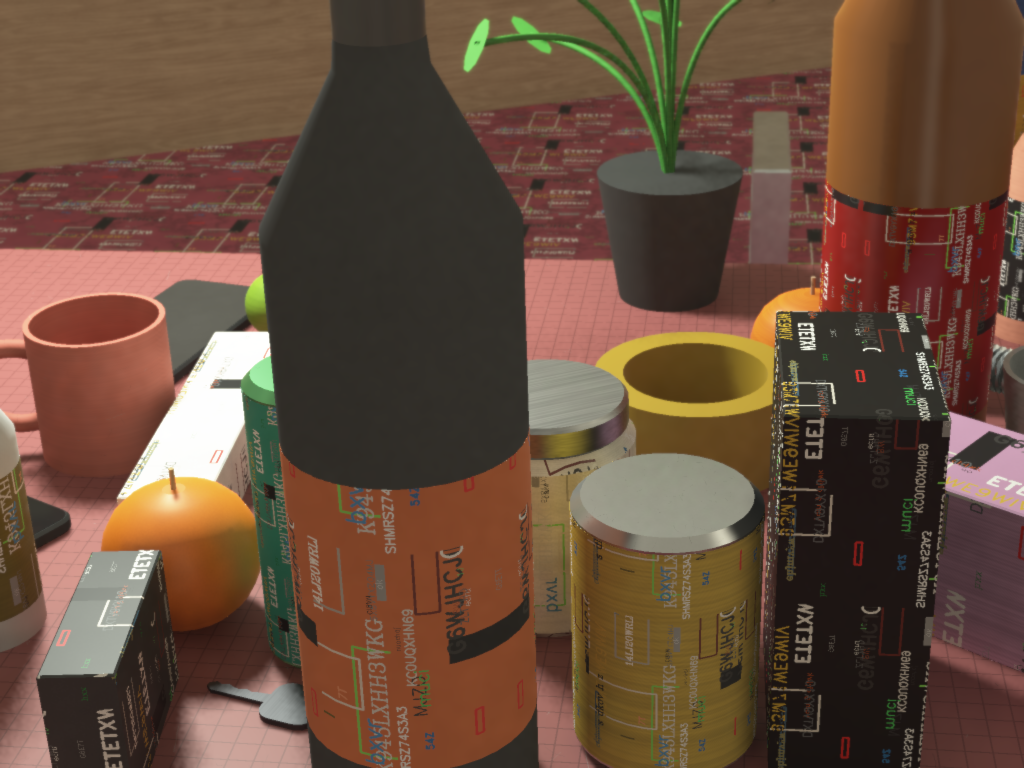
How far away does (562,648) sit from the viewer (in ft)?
2.417

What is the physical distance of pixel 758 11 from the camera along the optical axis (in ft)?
13.797

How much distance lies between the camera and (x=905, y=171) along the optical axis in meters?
0.778

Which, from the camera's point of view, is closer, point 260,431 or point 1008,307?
point 260,431

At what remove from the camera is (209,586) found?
2.387 ft

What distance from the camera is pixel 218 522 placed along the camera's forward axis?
0.733 m

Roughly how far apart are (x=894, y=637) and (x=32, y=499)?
0.456 m

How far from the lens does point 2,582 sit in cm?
73.6

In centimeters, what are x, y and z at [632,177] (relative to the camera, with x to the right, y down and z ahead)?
(7.6, -13.1, 106.2)

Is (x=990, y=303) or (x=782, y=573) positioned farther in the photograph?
(x=990, y=303)

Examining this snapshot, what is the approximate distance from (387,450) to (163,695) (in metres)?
0.212

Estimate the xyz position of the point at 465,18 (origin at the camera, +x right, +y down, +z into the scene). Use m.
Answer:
(-0.110, -0.864, 3.953)

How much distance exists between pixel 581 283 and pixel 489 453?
0.578m

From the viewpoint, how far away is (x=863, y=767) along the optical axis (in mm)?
649

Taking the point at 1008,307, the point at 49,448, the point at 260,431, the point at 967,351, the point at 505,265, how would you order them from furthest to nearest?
the point at 1008,307, the point at 49,448, the point at 967,351, the point at 260,431, the point at 505,265

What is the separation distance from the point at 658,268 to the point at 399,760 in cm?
52.4

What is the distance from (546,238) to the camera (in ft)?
10.643
